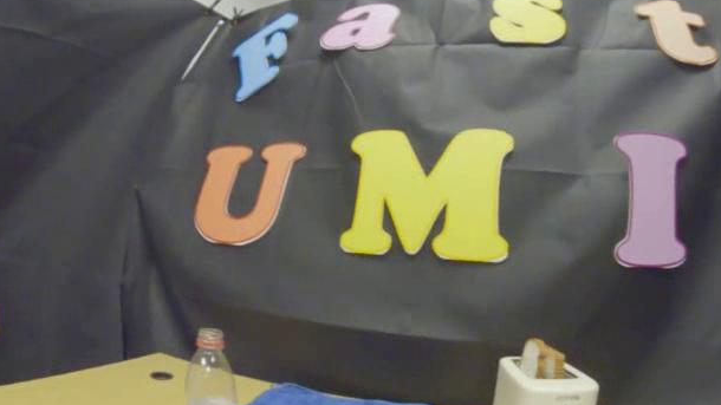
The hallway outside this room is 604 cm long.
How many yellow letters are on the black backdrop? There are two yellow letters.
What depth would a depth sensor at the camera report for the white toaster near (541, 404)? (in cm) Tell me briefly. Approximately 40.2 cm.
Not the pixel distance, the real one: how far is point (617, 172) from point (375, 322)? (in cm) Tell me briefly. Estimated: 59.7 cm.
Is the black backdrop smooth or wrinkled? The black backdrop is wrinkled.
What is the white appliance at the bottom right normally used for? Toasting bread
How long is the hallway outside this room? The hallway is 604 cm long.
